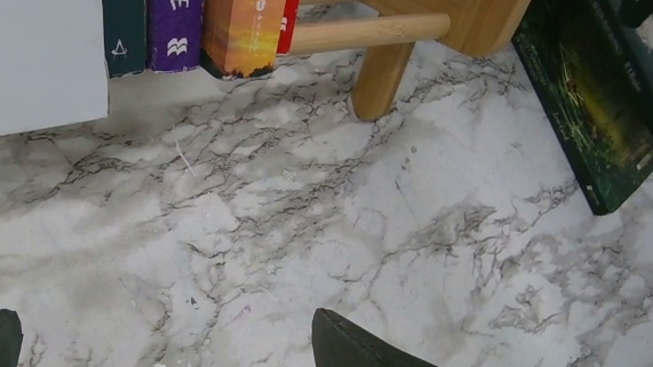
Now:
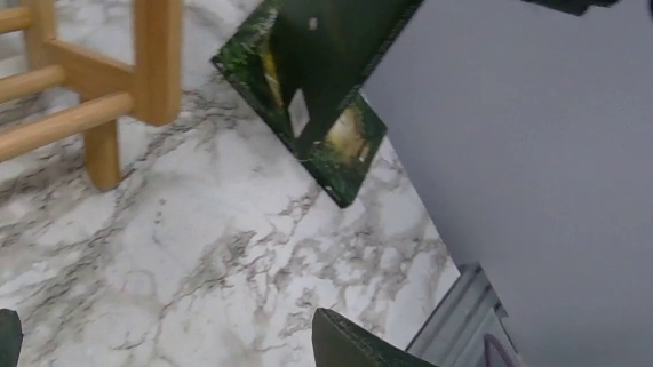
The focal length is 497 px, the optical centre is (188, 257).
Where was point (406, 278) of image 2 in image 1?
[646, 316]
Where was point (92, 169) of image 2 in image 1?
[359, 96]
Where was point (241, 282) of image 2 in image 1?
[467, 257]
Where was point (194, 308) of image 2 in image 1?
[415, 265]
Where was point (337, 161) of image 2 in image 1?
[610, 161]
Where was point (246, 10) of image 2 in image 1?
out of view
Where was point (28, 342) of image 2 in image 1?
[261, 242]
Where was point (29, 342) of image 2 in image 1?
[262, 243]
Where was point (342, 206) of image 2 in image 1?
[597, 212]
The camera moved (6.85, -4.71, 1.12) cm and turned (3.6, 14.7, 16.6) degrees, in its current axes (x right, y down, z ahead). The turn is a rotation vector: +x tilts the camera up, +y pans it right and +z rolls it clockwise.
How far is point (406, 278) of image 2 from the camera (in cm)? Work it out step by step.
In image 1: (646, 316)
Lens distortion: too large to triangulate
Depth ≈ 59.0 cm
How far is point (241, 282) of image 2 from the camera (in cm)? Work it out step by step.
In image 1: (467, 257)
Lens distortion: small
With the camera's turn undone = (467, 257) rotated by (-3.6, -14.7, -16.6) degrees = (313, 232)
Parallax in x = 313 − 241 = 72 px
Pixels from centre = 313 − 188 = 125 px
Depth = (focal length × move right − pixels from centre × move ahead) ÷ parallax = (497 × 6.85 − 125 × 1.12) ÷ 72 = (3404.45 − 140) ÷ 72 = 3264.45 ÷ 72 = 45.3 cm
